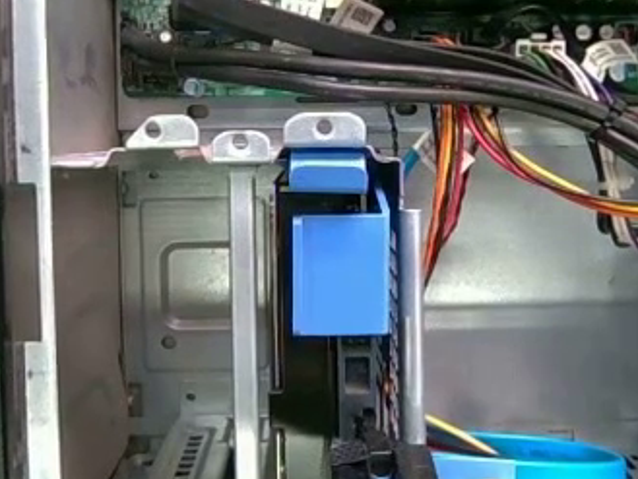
How far into the scene is the disk located at x=340, y=266, counting from the camera (inches)? A rough figure will do. Use a full sentence.
The distance from the camera to the disk located at x=340, y=266 is 6 inches.
Kindly provide the distance between the disk located at x=340, y=266 and the spot at x=225, y=431. (Unit: inches) A rough figure will do. Use a full sentence.
In the real scene, the disk located at x=340, y=266 and the spot at x=225, y=431 are separated by 7 inches, point to point.
How far does the camera sit from the spot at x=398, y=189 (inches)? A rough figure will do. Tell me briefly.
The scene depth at the spot at x=398, y=189 is 7 inches.
Is the spot at x=10, y=222 at a shallower depth than the spot at x=557, y=146? (Y/N)
Y
Estimate, in the real 3D scene, the distance from the spot at x=276, y=334 to the spot at x=557, y=146. (Unit: inches) A rough figure will do. Use a full sentence.
The real-world distance between the spot at x=276, y=334 and the spot at x=557, y=146 is approximately 8 inches.
Of the two, the spot at x=35, y=103 and the spot at x=225, y=431, which is closest to the camera? Use a full sentence.
The nearer to the camera, of the spot at x=35, y=103 and the spot at x=225, y=431, is the spot at x=35, y=103.
Let me know the depth of the spot at x=516, y=128. (Unit: inches) A rough figure will do. Use a full sentence.
The spot at x=516, y=128 has a depth from the camera of 12 inches.
